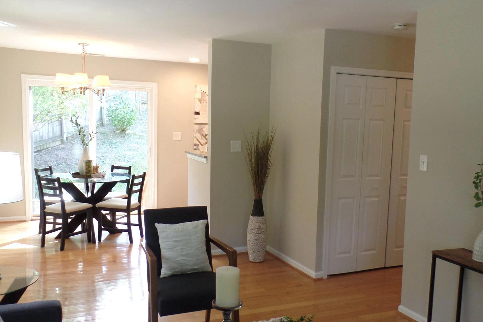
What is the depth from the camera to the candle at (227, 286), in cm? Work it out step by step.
Edge pixels: (227, 266), (227, 307)
Real span across the view ≈ 18.5 cm
Apparent span = 307 − 266 = 41 px
Focal length ≈ 440 px
Distance from the camera = focal length × real span ÷ apparent span = 440 × 18.5 ÷ 41 = 198.5 cm
